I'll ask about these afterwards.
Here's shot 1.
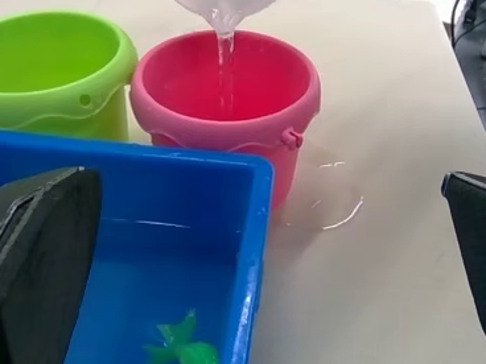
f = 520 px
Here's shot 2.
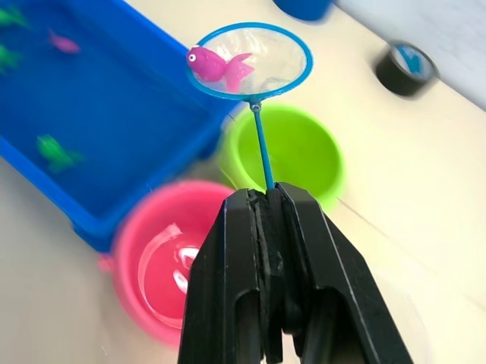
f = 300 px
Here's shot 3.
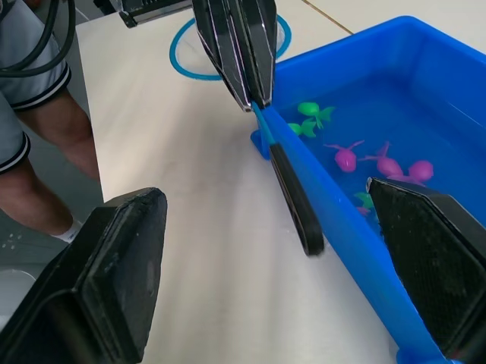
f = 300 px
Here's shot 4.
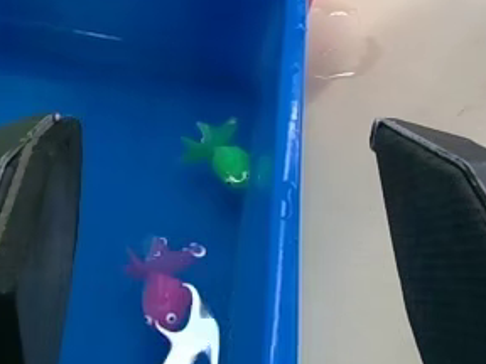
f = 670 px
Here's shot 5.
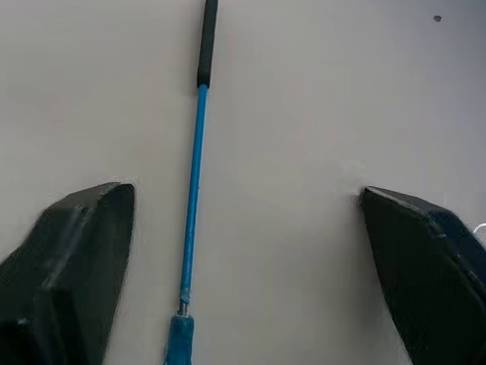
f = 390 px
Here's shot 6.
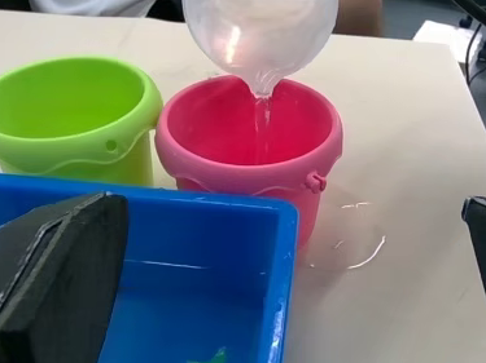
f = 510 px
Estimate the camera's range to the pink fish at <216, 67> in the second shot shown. Looks like 191 millimeters.
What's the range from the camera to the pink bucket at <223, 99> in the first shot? It's about 364 millimeters away.
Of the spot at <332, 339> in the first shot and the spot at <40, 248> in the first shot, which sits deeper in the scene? The spot at <332, 339> in the first shot is farther.
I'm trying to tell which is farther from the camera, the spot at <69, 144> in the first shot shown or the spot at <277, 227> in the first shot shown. the spot at <277, 227> in the first shot shown
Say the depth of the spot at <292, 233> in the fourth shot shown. I'd say 220 millimeters.
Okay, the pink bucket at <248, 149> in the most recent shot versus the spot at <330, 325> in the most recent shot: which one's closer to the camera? Should be the spot at <330, 325> in the most recent shot.
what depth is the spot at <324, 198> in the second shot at 278 millimeters.
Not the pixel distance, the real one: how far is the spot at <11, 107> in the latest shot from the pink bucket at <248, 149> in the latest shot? Close to 162 millimeters.
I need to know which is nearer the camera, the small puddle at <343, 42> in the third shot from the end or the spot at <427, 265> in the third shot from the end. That's the spot at <427, 265> in the third shot from the end.
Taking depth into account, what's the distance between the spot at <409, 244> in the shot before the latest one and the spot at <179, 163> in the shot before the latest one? About 58 millimeters apart.
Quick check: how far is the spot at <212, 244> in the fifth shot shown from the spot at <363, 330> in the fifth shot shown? Straight line: 41 millimeters.
